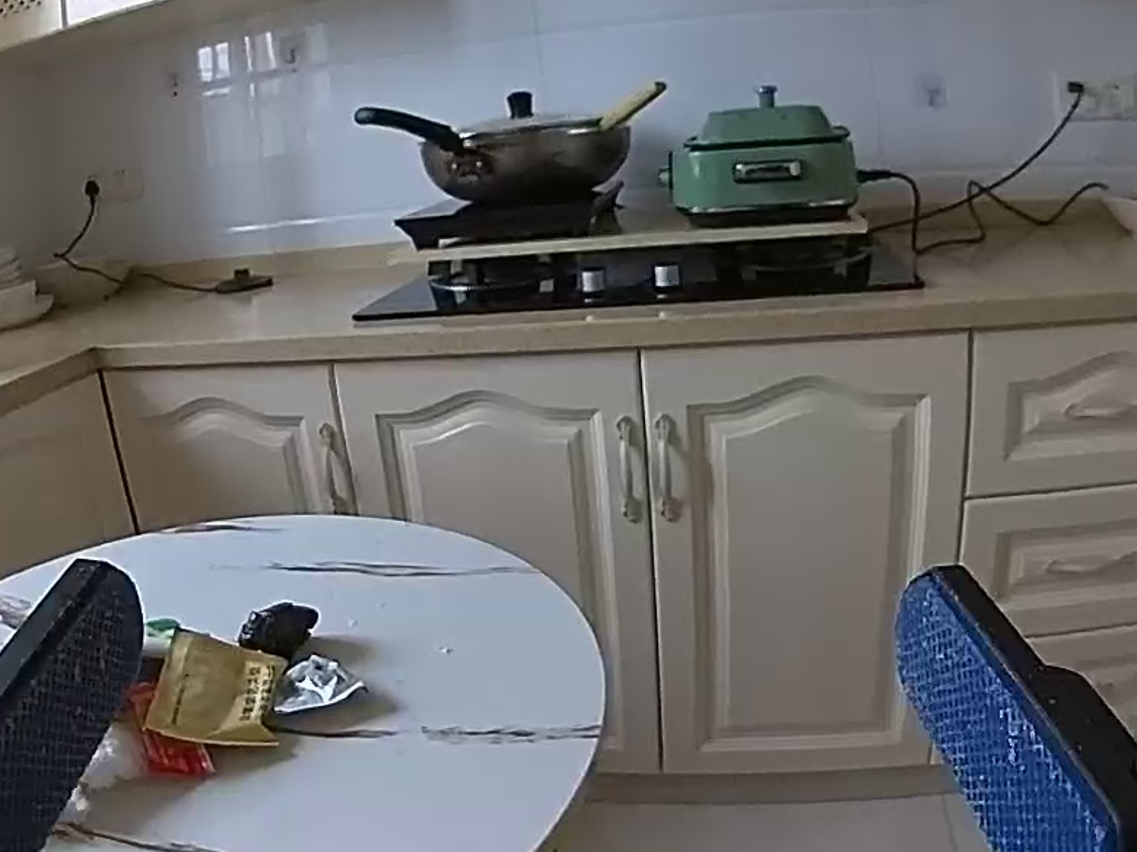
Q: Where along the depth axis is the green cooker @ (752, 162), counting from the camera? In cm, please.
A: 97.6 cm from the camera.
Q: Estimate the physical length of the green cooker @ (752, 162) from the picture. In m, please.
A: It measures roughly 0.212 m.
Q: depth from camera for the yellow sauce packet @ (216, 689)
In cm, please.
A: The depth is 45.4 cm.
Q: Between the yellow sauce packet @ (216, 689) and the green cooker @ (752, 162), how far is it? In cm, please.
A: ~77.7 cm
